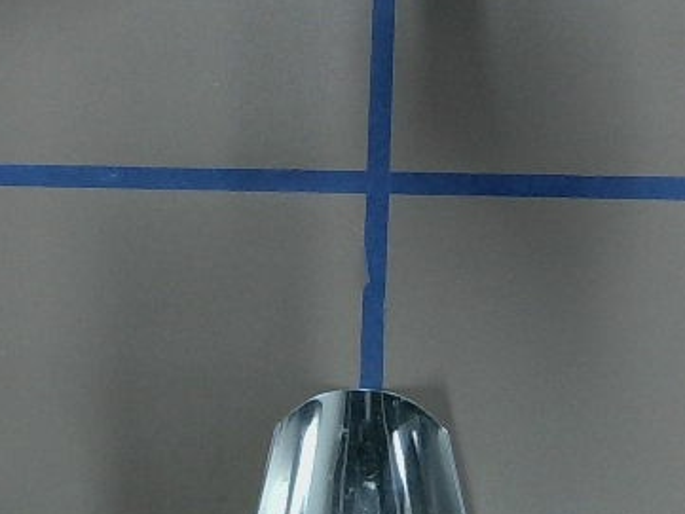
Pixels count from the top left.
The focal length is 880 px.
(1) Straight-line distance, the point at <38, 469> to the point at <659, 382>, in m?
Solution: Roughly 0.269 m in a straight line.
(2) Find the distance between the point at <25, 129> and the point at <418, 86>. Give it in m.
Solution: Approximately 0.179 m.
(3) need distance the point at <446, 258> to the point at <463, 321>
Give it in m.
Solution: That's roughly 0.028 m.
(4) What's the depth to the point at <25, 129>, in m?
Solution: Depth: 0.396 m.
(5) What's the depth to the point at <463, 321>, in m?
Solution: Roughly 0.379 m from the viewpoint.
